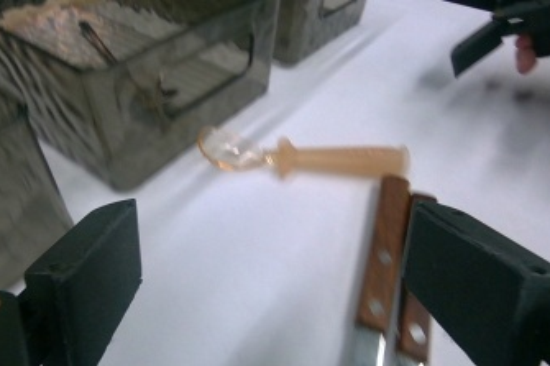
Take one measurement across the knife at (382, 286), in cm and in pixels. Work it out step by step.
Physical size ≈ 1.5 cm
Opposite edges: (363, 283), (395, 289)
Apparent size = sqrt((395 - 363)^2 + (289 - 283)^2) = 33 px
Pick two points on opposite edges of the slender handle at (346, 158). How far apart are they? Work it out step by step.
Physical size ≈ 8.4 cm
Opposite edges: (270, 158), (407, 158)
Apparent size = 407 - 270 = 137 px
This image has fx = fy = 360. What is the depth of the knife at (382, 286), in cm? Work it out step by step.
Depth = focal length * physical size / apparent size = 360 * 1.5 / 33 = 16.4 cm
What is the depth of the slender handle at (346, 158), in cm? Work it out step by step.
Depth = focal length * physical size / apparent size = 360 * 8.4 / 137 = 22.1 cm
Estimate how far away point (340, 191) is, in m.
0.216
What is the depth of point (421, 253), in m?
0.089
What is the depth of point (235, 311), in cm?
16.2
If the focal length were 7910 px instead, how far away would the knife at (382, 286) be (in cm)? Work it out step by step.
Depth = focal length * physical size / apparent size = 7910 * 1.5 / 33 = 359.5 cm
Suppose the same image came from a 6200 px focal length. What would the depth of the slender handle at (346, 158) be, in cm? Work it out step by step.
Depth = focal length * physical size / apparent size = 6200 * 8.4 / 137 = 380.1 cm
